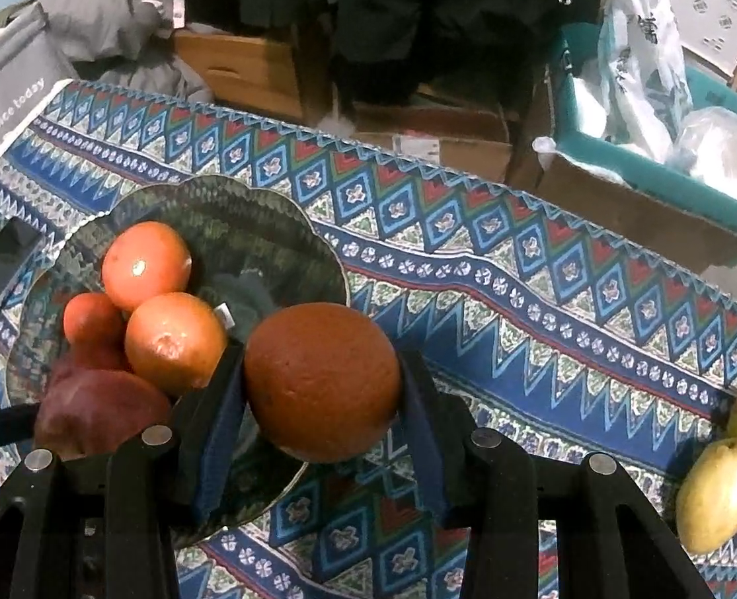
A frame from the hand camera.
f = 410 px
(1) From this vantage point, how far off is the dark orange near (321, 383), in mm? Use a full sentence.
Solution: The distance from the camera to the dark orange near (321, 383) is 97mm.
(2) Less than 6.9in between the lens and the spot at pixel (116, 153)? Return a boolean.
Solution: False
